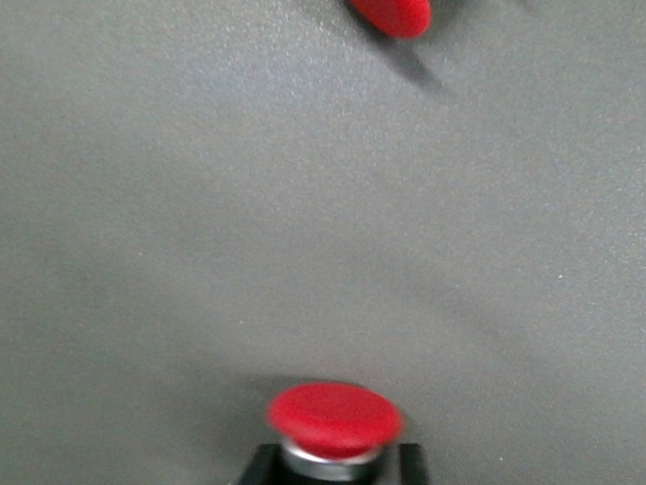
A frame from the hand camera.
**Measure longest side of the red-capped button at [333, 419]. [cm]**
Approximately 4.1cm.

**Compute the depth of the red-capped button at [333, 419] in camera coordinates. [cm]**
Approximately 14.2cm.

